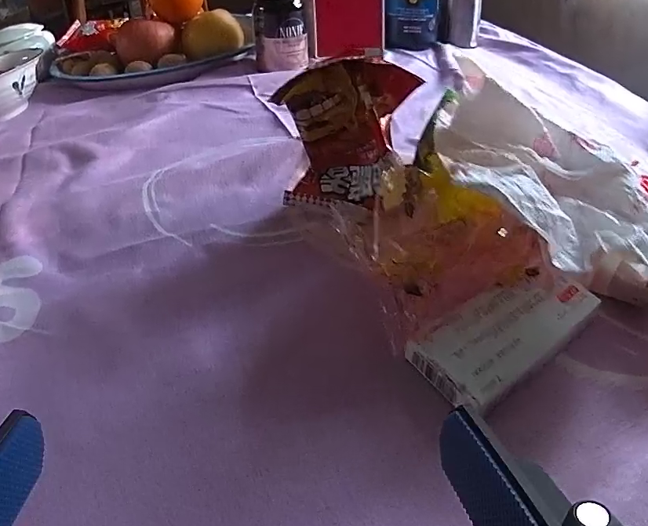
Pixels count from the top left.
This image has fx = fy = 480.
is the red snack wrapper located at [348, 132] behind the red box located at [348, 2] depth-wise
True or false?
False
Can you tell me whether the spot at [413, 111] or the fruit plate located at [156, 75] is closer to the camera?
The spot at [413, 111] is closer to the camera.
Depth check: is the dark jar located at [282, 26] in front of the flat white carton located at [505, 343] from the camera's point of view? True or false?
False
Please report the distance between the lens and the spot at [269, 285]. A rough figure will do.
0.24m from the camera.
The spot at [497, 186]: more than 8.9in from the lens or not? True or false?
False
